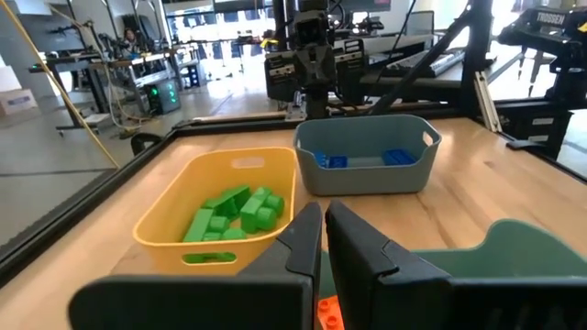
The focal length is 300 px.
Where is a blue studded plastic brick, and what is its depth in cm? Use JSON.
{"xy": [398, 157], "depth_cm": 48.5}
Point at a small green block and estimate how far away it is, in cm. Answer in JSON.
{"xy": [218, 221], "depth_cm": 35.9}
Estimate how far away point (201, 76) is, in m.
5.312
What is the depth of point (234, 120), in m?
0.809
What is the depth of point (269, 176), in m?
0.422
